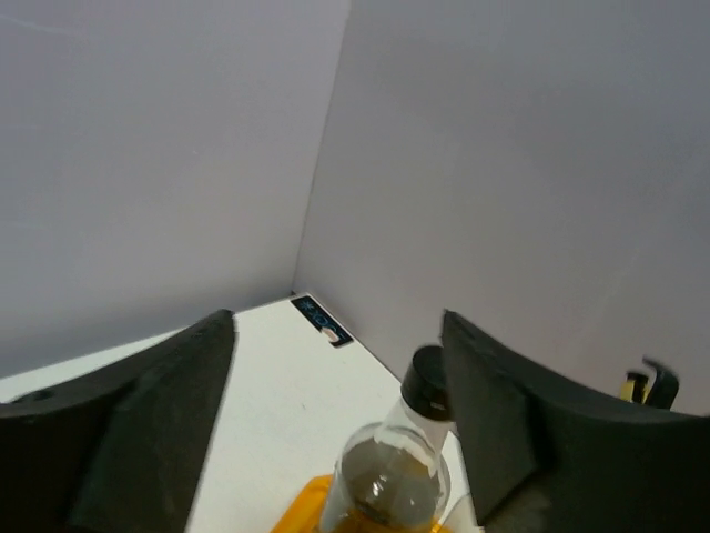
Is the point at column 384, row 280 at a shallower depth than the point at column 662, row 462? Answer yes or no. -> No
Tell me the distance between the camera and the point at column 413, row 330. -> That's 516 mm.
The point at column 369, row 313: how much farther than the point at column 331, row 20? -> 80 mm farther.
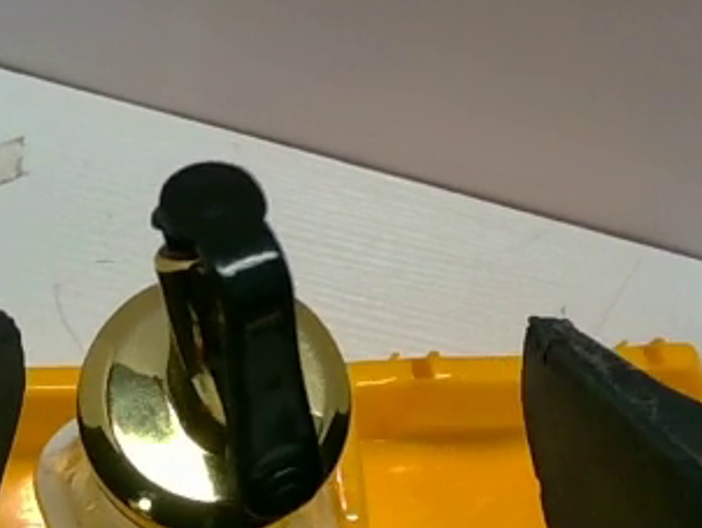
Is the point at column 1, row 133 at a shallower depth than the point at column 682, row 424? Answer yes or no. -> No
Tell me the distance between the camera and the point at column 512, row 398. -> That's 343 mm.
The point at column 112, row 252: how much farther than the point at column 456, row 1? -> 60 mm farther.
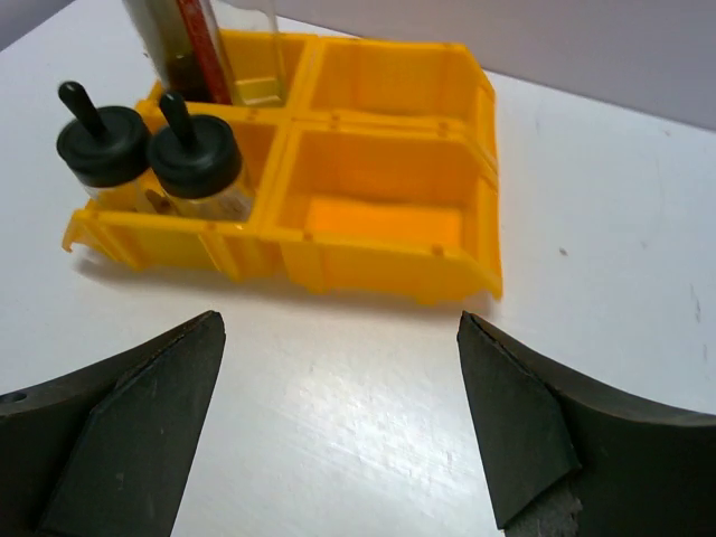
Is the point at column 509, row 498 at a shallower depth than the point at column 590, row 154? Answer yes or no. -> Yes
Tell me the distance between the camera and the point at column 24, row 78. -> That's 523 mm.
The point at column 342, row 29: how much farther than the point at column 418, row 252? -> 260 mm farther.
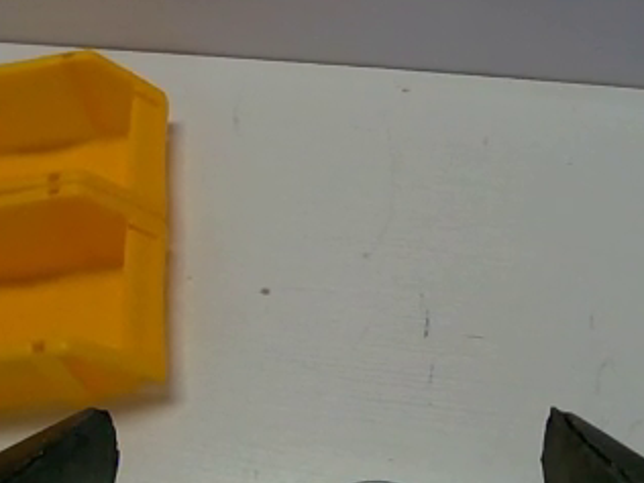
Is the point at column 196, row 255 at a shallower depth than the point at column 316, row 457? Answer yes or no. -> No
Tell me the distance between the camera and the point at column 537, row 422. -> That's 467 mm.
